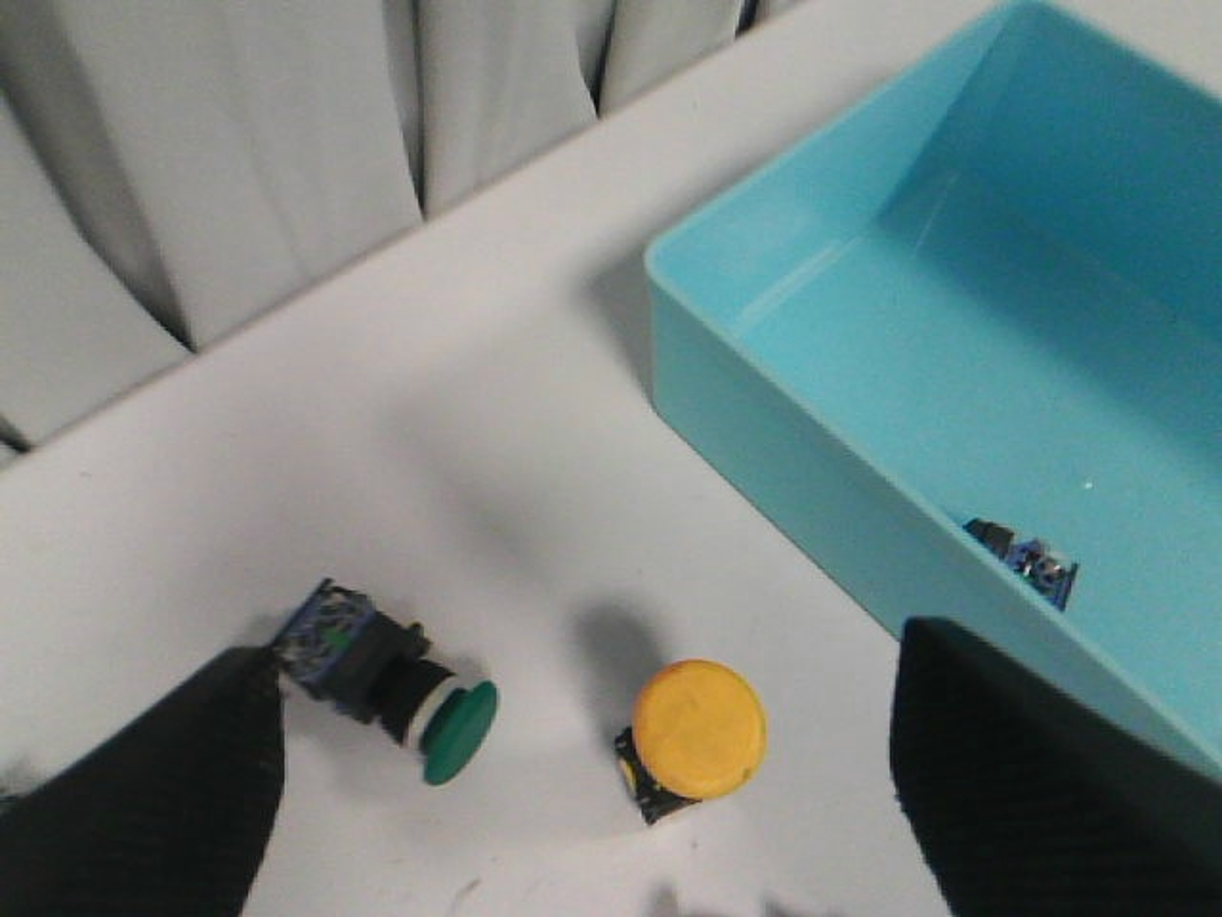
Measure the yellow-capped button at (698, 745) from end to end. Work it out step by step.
Real size ≈ 3.8 cm
Edge pixels: (698, 660), (698, 799)
Size in the image = 799 - 660 = 139 px
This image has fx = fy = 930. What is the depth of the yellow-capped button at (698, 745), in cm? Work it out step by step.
Distance = focal length · real size / size in the image = 930 · 3.8 / 139 = 25.4 cm
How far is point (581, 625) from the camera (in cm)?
36.0
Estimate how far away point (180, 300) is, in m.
0.381
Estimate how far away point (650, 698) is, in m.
0.277
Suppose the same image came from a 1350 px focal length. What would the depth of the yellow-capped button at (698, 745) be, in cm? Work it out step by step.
Distance = focal length · real size / size in the image = 1350 · 3.8 / 139 = 36.9 cm
